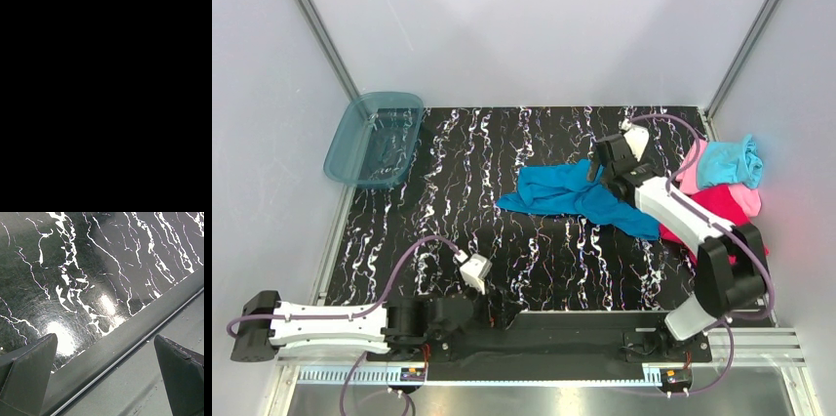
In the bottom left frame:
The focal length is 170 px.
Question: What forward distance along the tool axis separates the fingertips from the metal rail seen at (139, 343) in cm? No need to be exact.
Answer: 5

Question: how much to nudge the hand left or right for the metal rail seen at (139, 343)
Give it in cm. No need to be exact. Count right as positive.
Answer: 5

